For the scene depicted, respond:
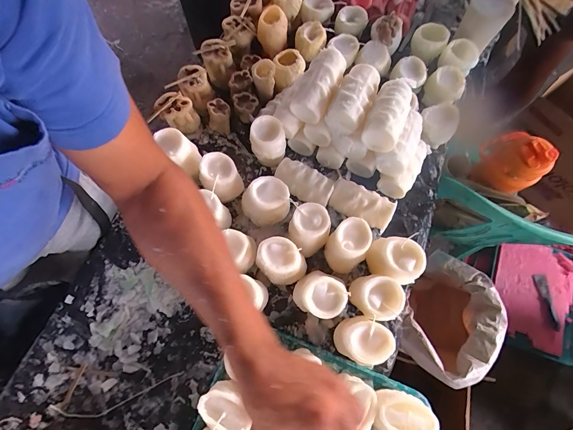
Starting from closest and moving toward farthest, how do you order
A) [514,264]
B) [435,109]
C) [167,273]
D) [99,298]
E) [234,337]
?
[234,337]
[167,273]
[99,298]
[435,109]
[514,264]

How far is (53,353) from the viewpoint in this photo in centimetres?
51.9

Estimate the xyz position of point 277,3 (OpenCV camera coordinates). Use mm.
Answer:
(-19, -446, 646)

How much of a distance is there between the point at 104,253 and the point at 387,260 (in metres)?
0.501

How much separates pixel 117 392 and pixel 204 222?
37.4cm

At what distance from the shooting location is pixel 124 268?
0.561 meters

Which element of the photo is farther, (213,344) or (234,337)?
(213,344)

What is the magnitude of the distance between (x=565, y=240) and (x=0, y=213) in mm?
841

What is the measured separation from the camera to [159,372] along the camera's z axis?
51.7cm

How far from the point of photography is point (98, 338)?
522mm

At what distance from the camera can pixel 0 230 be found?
26.9 cm

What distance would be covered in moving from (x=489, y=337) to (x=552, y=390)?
2.412 feet

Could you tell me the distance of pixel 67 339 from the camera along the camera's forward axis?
524mm

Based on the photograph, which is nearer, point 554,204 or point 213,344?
point 213,344

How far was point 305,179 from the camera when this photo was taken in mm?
580

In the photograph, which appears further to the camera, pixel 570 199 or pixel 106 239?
pixel 570 199

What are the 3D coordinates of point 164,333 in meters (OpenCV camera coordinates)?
(-0.214, 0.206, 0.534)

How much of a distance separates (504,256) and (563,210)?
257 millimetres

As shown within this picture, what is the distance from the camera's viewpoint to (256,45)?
0.656 metres

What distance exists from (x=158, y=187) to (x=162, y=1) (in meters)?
1.693

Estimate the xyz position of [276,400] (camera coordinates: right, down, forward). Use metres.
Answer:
(-0.009, 0.162, 0.267)

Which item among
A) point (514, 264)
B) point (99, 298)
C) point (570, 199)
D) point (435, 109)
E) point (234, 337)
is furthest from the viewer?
point (514, 264)

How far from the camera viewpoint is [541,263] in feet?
3.971
